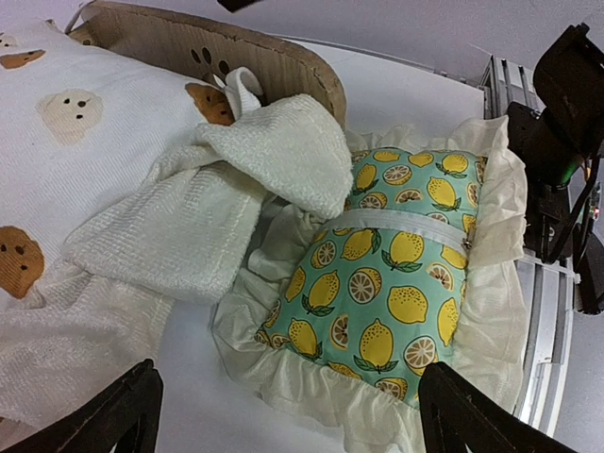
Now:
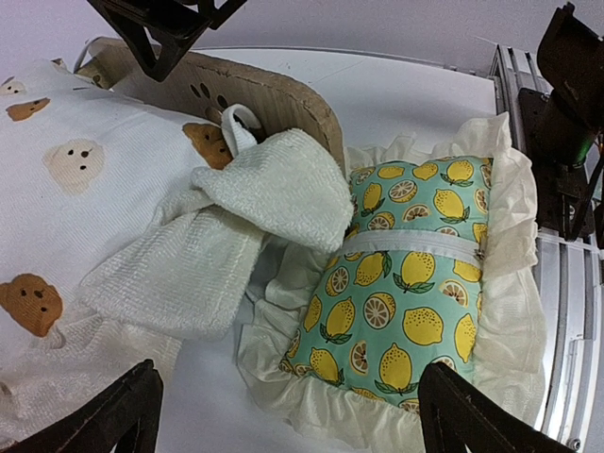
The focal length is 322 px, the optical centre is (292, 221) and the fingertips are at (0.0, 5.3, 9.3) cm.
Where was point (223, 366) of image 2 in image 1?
[196, 334]
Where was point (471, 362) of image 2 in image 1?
[451, 347]
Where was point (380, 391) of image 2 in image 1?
[358, 367]
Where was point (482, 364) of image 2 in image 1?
[462, 350]
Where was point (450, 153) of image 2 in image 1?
[446, 147]
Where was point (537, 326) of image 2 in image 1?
[518, 318]
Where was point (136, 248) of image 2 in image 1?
[131, 203]
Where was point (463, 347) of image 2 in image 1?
[445, 331]
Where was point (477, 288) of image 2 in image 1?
[462, 275]
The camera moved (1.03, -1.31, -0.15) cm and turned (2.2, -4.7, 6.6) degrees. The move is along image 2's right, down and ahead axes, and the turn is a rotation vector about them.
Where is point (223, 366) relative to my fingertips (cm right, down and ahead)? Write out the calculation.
Same point in image 1: (196, 334)
Lens distortion: noticeable, but triangulation still works here
Corrected for the turn = (196, 334) rotated by (-2.2, 4.7, -6.6) degrees = (237, 355)
Parallax in x = 237 - 223 = 14 px
Pixels from centre = 237 - 292 = -55 px
Depth = (focal length × move right - pixels from centre × move ahead) / parallax = (322 × 1.03 - (-55) × (-0.15)) / 14 = (331.66 - 8.25) / 14 = 323.41 / 14 = 23.1 cm
Right of the camera ≈ -5.5 cm
Down from the camera ≈ 11.4 cm
Offset = (right, down, depth) - fingertips = (-5.5, 11.4, 23.1) - (0.0, 5.3, 9.3) = (-5.5, 6.1, 13.8) cm
Between the fingers? no
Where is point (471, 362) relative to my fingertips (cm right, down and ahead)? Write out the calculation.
Same point in image 1: (451, 347)
Lens distortion: too large to triangulate
Estimated depth ≈ 14.2 cm
Right of the camera ≈ 9.5 cm
Down from the camera ≈ 7.6 cm
Offset = (right, down, depth) - fingertips = (9.5, 7.6, 14.2) - (0.0, 5.3, 9.3) = (9.5, 2.3, 4.9) cm
Between the fingers? no
